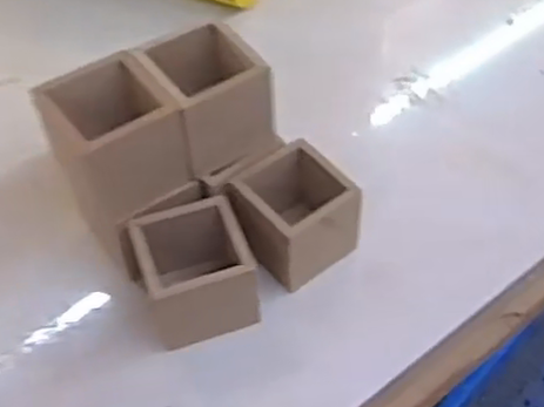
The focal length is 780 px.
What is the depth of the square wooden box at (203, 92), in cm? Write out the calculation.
Opposite edges: (192, 28), (250, 158)
Physical span ≈ 8.9 cm
Apparent span = √((250 - 192)² + (158 - 28)²) = 142 px
Distance = focal length × physical span / apparent span = 780 × 8.9 / 142 = 48.9 cm
